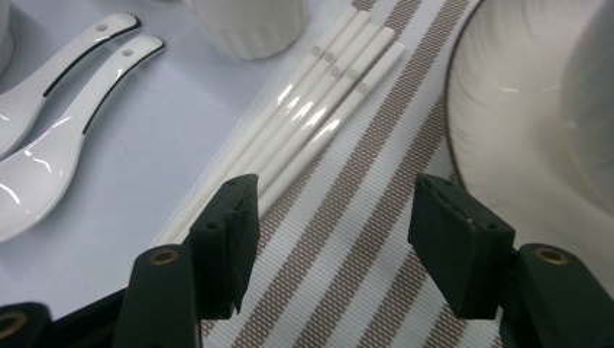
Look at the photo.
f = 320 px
delta depth the spot at pixel (x=48, y=138) vs the spot at pixel (x=503, y=300)?
9.1 centimeters
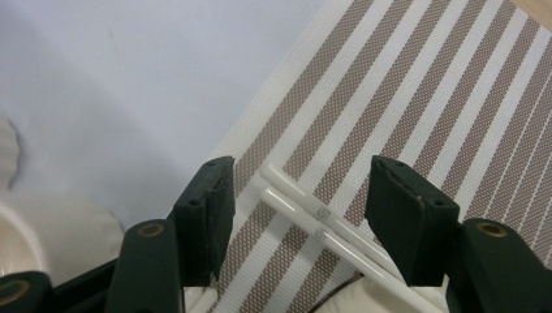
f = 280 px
delta depth the spot at pixel (x=470, y=99) vs the spot at pixel (x=138, y=76)?
3.2 centimeters
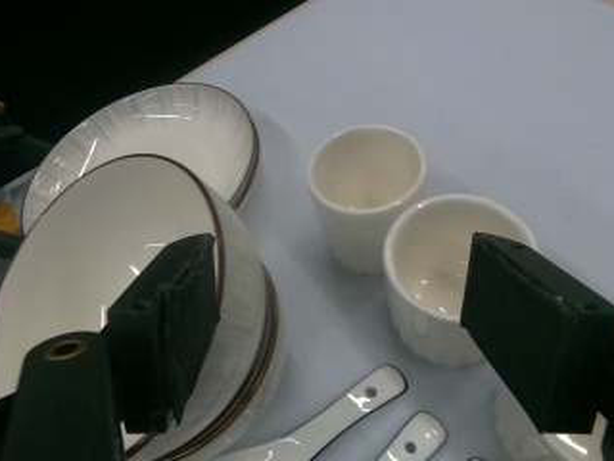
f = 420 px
delta depth the spot at pixel (x=486, y=185) vs the spot at pixel (x=0, y=413)?
21.6 centimeters
